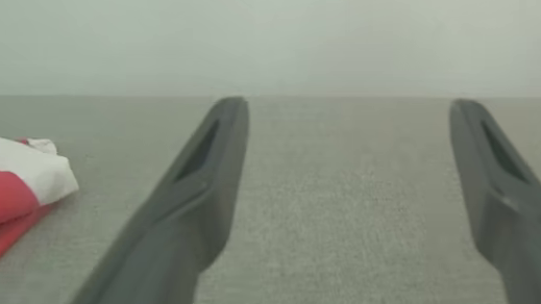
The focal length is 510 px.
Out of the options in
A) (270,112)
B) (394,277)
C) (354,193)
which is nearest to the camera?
(394,277)

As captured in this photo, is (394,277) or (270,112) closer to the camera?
(394,277)

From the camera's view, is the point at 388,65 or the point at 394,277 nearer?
the point at 394,277

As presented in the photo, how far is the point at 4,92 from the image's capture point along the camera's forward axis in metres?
0.577

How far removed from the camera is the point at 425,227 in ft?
0.892

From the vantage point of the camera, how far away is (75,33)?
0.550m

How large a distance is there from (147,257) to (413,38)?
0.555m

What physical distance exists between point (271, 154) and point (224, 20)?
0.269 meters

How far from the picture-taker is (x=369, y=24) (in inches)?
22.19

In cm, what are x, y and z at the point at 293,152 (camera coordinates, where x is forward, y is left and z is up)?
(33.5, -1.6, 0.0)

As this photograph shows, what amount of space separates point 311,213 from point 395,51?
1.189 ft

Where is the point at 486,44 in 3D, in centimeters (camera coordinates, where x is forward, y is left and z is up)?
(58.5, -26.5, 13.2)

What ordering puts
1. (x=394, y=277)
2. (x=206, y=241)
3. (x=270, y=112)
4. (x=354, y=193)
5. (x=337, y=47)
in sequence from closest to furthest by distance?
(x=206, y=241), (x=394, y=277), (x=354, y=193), (x=270, y=112), (x=337, y=47)

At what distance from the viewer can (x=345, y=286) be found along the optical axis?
0.238m

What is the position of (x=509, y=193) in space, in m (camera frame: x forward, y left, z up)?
(0.077, -0.038, -0.007)

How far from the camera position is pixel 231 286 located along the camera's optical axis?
0.239 meters

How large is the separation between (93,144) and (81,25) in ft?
0.838

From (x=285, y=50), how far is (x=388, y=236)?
0.352 m

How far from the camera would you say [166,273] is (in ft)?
0.245

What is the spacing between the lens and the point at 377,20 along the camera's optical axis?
562 millimetres

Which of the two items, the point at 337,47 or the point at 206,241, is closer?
the point at 206,241

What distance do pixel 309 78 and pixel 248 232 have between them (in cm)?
35.6

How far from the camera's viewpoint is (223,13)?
1.793 feet
